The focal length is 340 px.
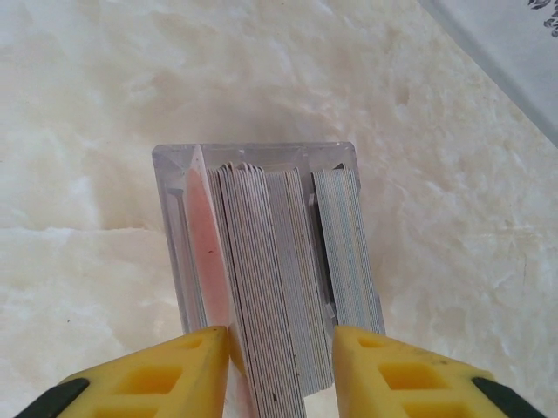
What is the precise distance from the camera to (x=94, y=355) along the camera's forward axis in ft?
0.512

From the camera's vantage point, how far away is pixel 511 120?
319 mm

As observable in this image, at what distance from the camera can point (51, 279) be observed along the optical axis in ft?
0.495

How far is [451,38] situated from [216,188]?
0.937ft

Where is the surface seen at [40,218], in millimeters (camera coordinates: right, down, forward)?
(-106, 2, 151)

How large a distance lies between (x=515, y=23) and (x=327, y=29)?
19.2 centimetres

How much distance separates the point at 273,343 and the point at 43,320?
11.2cm

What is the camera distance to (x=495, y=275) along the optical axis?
29.1 cm

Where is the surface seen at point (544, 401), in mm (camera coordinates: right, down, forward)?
(240, 170, 308)

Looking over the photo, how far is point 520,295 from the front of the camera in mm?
304

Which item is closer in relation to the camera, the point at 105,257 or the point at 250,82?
the point at 105,257

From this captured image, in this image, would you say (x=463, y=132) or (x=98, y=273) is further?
(x=463, y=132)

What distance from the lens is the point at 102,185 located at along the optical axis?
163 millimetres

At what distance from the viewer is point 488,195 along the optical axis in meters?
0.294

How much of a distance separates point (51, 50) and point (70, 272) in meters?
0.103

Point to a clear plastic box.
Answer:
(170,200)

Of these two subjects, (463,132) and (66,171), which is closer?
(66,171)

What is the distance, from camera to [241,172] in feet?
0.348
